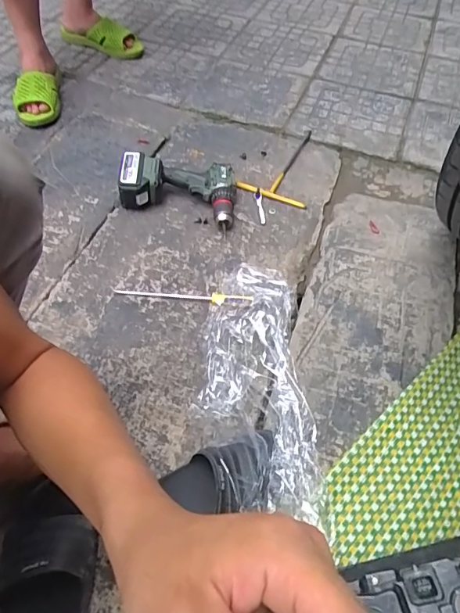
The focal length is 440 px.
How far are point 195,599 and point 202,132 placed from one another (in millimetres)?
1102

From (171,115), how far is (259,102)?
24.1 centimetres

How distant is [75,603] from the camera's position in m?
0.504

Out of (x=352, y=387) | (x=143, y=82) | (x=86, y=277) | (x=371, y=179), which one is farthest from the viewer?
(x=143, y=82)

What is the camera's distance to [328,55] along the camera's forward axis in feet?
4.371

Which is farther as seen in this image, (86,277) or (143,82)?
(143,82)

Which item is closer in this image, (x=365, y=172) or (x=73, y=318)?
(x=73, y=318)

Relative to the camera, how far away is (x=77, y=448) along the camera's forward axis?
0.291m

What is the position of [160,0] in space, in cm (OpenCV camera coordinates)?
(-24.3, -107.5, 153.3)

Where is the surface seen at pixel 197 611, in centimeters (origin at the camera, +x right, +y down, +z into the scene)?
(-1.2, 11.5, 16.5)

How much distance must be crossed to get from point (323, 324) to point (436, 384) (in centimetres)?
21.3

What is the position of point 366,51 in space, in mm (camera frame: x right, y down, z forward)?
(423, -791, 1353)

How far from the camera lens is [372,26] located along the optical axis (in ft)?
4.698

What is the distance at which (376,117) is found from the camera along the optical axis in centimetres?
116.3

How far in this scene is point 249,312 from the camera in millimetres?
765

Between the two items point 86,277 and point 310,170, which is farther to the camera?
point 310,170

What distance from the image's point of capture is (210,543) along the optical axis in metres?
0.184

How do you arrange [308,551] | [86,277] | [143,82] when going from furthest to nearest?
1. [143,82]
2. [86,277]
3. [308,551]

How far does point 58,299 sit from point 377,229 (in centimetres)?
67.7

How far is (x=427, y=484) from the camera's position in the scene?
25.45 inches

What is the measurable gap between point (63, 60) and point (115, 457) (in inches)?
54.84

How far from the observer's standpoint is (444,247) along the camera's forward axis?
92.5 cm

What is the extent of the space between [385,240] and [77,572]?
31.98 inches
